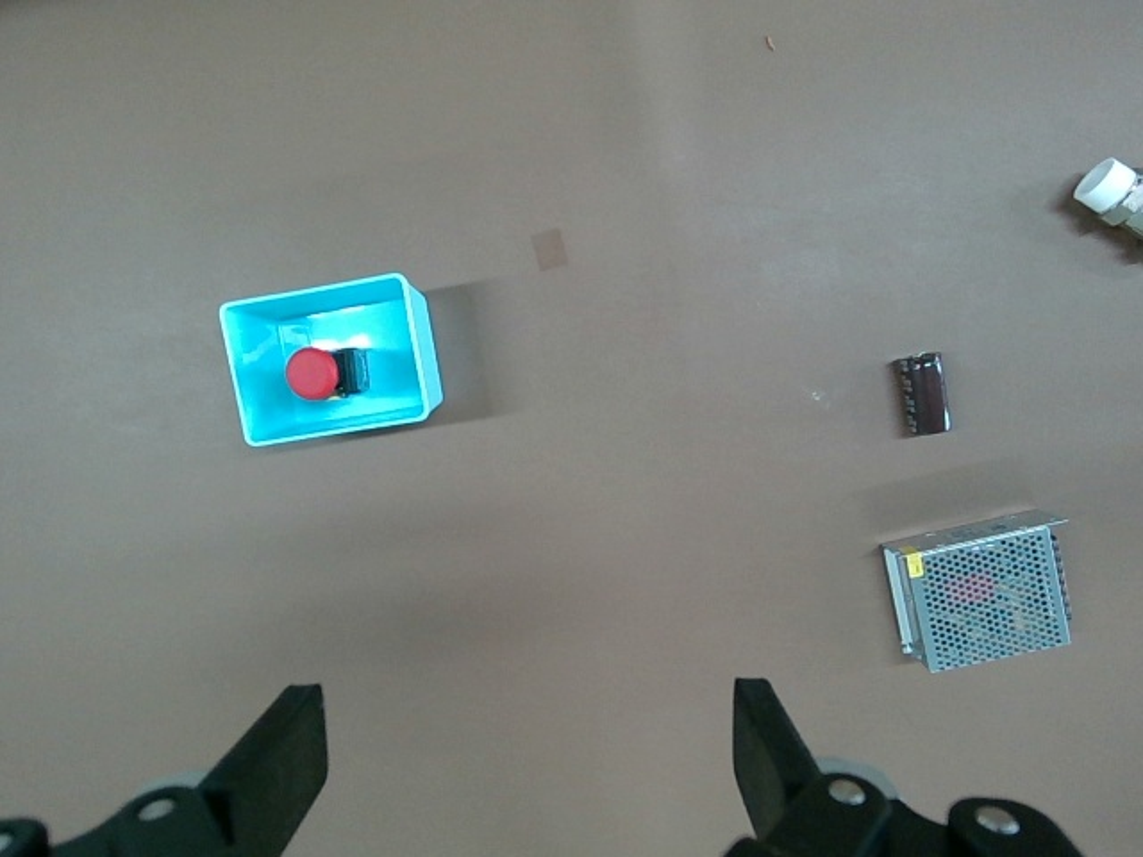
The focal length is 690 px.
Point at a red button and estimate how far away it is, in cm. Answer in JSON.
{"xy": [311, 370], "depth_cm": 50.5}
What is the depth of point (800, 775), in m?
0.113
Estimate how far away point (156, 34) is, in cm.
55.8
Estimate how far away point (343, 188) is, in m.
0.562
